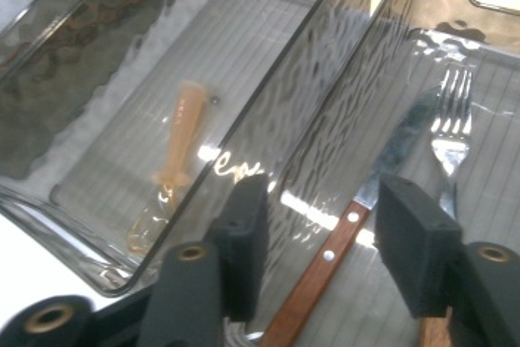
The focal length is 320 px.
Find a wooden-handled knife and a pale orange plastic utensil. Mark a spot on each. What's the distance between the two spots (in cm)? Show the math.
Wooden-handled knife: pixel (316, 278), depth: about 18.7 cm
Pale orange plastic utensil: pixel (179, 136), depth: about 23.1 cm
Difference across the image: about 13.0 cm
Depth difference = 23.1 - 18.7 = 4.4 cm
Distance = sqrt(difference across the image^2 + depth difference^2) = sqrt(13.0^2 + 4.4^2) = 13.7 cm
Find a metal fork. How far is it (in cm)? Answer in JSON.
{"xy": [454, 126], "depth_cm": 21.5}
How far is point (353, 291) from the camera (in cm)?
18.5
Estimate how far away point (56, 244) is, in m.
0.146
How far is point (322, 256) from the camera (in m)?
0.192
